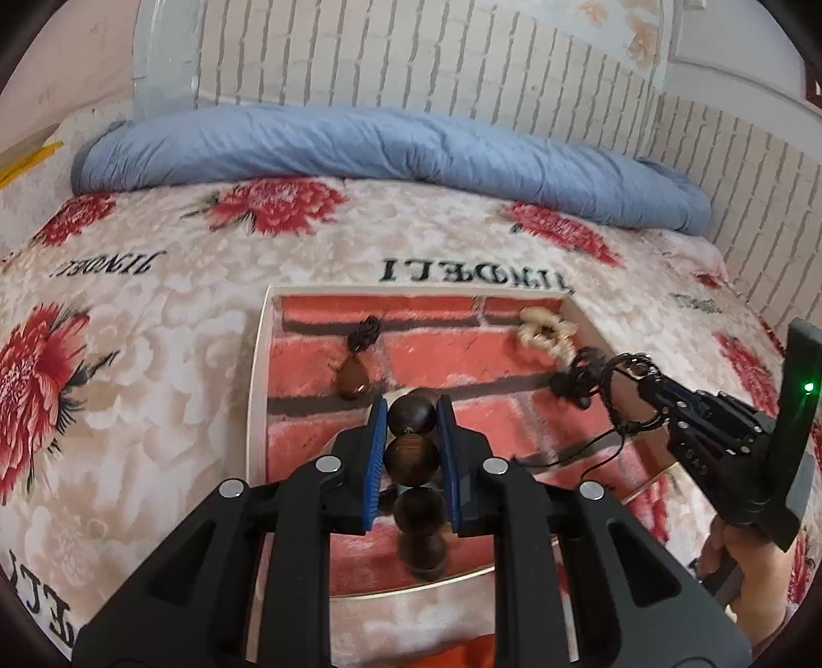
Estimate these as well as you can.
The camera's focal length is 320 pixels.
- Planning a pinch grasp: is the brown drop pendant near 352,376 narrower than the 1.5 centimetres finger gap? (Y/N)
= N
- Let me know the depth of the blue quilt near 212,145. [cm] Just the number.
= 49.9
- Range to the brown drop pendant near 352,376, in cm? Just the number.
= 23.6
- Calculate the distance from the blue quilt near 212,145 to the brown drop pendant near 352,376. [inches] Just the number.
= 24.8
